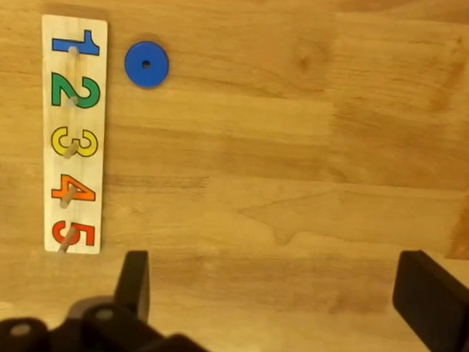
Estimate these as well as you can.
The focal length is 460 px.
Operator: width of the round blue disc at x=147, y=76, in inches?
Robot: 1.6 inches
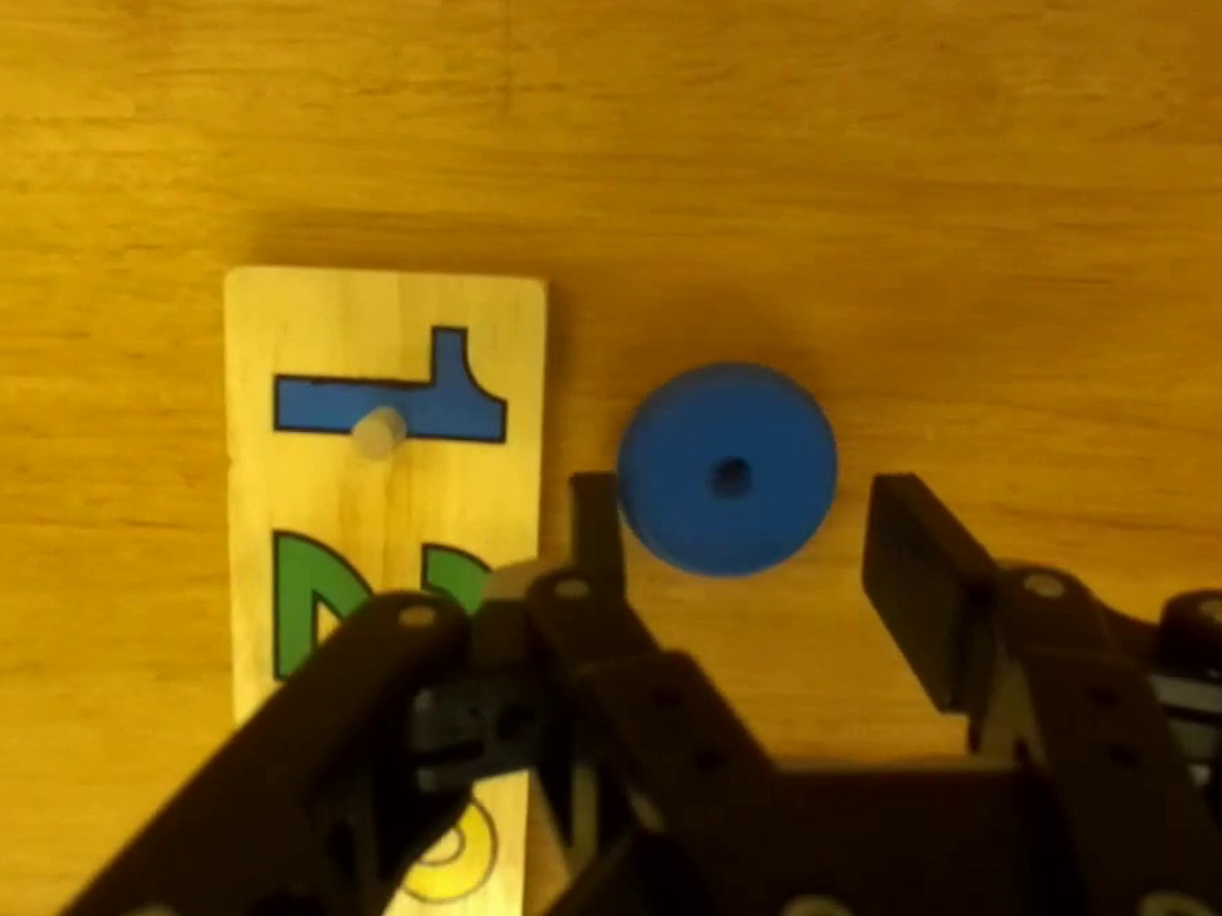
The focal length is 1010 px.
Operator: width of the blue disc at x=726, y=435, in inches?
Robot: 1.4 inches
